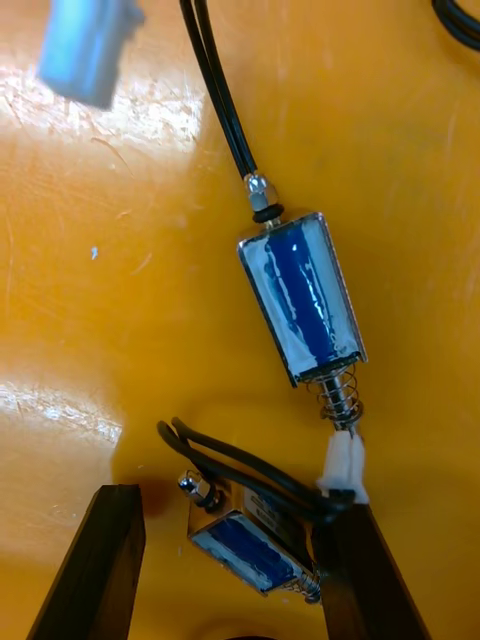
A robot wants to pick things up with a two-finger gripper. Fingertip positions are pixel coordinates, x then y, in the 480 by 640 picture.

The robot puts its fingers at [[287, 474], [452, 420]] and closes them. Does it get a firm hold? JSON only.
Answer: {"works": false, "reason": "blocked"}

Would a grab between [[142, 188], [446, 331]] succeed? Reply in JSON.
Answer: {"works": true}

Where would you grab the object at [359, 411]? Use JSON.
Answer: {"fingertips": [[210, 322], [391, 252]]}

